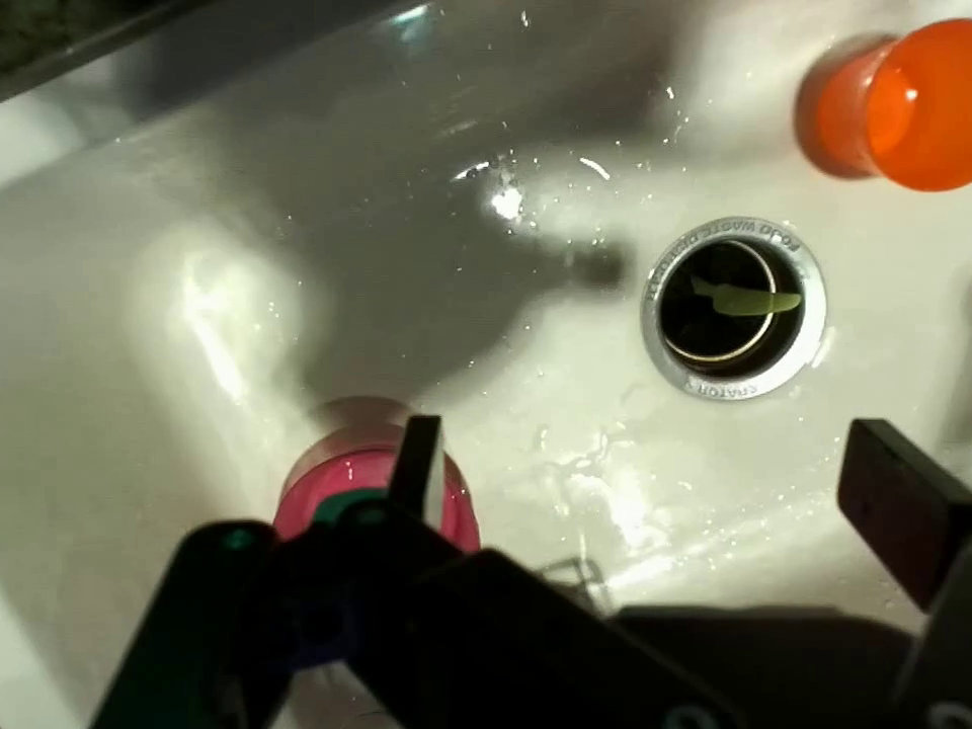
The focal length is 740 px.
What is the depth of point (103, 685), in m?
0.325
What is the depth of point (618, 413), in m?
0.467
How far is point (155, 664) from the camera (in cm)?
8.5
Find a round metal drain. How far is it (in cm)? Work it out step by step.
Pixel: (662, 356)
Edge pixels: (642, 308), (826, 308)
Span in pixels = 826 - 642 = 184 px
True span: about 11.2 cm
Depth = focal length * true span / span in pixels = 740 * 11.2 / 184 = 45.0 cm
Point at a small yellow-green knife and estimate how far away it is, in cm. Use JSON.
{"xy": [746, 300], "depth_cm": 45.6}
